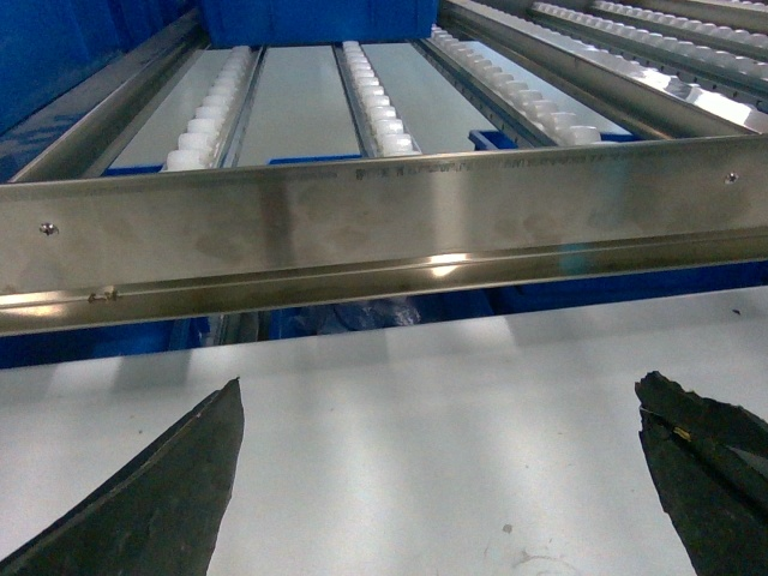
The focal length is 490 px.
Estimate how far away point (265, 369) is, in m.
0.38
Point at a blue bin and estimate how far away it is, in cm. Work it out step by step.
Position in the image: (252, 23)
Edges: (204, 23), (433, 23)
Span in the image = 433 - 204 = 229 px
Real span ≈ 32.3 cm
Depth = focal length * real span / span in the image = 490 * 32.3 / 229 = 69.1 cm
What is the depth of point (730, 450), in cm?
7.6
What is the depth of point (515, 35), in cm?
66.2
